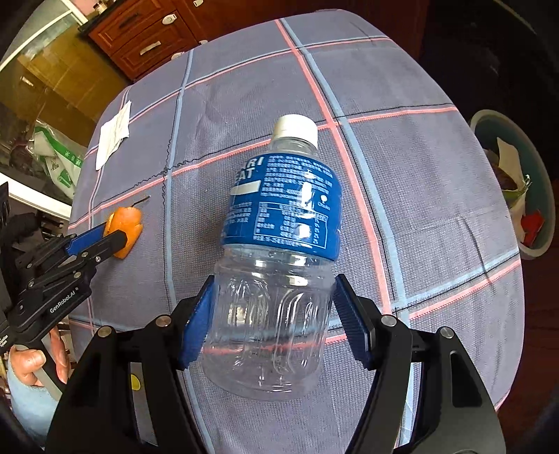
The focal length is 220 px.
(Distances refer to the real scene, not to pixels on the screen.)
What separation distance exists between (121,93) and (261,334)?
1.838ft

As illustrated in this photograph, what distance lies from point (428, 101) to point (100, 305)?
43.4 cm

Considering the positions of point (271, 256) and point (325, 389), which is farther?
point (325, 389)

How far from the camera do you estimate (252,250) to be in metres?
0.083

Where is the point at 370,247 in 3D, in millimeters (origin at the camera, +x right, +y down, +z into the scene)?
(63, 15, 135)

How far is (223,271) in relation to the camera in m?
0.087

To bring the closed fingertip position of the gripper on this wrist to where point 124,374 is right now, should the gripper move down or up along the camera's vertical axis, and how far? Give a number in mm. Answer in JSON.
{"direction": "down", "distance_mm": 18}

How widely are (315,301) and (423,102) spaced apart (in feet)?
0.698

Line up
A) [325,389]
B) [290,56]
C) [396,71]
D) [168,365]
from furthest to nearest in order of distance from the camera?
[290,56] > [396,71] > [325,389] > [168,365]

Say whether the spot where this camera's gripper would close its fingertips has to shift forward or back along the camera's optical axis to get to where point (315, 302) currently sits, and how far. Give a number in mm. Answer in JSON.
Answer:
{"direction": "back", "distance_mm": 47}

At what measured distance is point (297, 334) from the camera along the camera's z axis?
77mm

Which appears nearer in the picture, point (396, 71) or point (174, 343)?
point (174, 343)

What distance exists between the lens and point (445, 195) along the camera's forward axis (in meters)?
0.128

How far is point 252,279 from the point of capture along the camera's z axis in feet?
0.264

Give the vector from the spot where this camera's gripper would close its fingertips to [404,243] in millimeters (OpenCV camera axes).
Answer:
(86, -24, 0)

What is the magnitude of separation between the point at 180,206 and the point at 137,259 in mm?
73

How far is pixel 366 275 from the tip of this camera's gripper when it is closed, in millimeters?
58

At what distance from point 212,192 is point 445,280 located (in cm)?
19.8

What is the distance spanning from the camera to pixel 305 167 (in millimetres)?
90

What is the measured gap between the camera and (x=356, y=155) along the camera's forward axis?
0.154m

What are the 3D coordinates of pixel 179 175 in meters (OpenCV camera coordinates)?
(-0.096, -0.049, 0.192)

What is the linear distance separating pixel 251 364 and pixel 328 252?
0.056m

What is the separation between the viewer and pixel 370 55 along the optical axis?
0.595ft

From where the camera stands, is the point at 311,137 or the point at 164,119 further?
the point at 164,119

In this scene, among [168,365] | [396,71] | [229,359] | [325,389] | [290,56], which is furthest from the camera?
[290,56]

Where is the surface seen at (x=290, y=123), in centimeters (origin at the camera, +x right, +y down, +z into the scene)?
(0.8, -6.1, 11.9)

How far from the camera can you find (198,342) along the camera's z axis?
0.242 ft
